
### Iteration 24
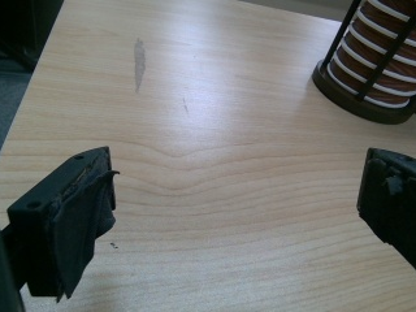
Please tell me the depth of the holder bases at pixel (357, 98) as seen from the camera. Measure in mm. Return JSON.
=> {"estimate_mm": 261}
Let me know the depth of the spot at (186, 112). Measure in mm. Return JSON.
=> {"estimate_mm": 208}
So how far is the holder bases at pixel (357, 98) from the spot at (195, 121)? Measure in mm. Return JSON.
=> {"estimate_mm": 162}
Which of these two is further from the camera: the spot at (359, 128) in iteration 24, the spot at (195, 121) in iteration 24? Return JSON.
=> {"estimate": "spot at (359, 128) in iteration 24"}
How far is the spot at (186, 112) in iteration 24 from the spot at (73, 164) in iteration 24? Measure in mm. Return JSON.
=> {"estimate_mm": 135}

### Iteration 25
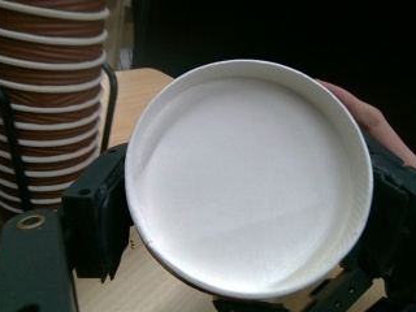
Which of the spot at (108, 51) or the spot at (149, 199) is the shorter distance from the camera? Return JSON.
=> {"estimate": "spot at (149, 199)"}
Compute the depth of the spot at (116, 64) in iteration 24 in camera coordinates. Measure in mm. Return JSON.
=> {"estimate_mm": 232}
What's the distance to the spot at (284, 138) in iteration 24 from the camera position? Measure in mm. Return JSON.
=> {"estimate_mm": 213}
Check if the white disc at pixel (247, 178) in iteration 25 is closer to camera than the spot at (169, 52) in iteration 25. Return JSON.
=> {"estimate": true}
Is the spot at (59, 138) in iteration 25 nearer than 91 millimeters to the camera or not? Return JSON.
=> {"estimate": false}
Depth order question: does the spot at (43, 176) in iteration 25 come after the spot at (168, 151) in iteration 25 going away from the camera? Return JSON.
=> {"estimate": true}
